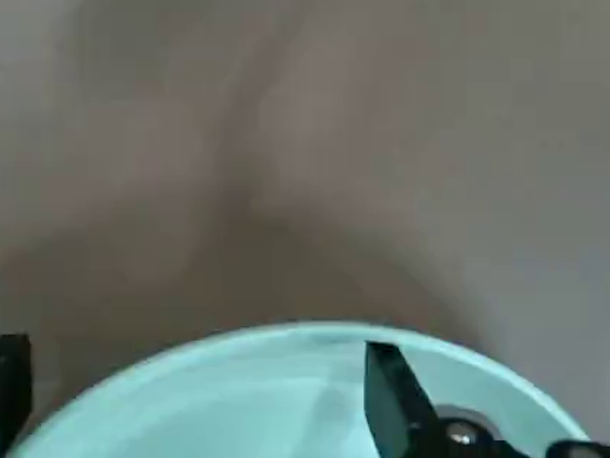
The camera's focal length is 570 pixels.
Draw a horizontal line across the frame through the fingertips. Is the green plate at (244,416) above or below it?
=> The green plate at (244,416) appears below the fingertips in the frame.
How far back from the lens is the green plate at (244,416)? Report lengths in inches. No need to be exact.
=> The camera is 6 inches from the green plate at (244,416).
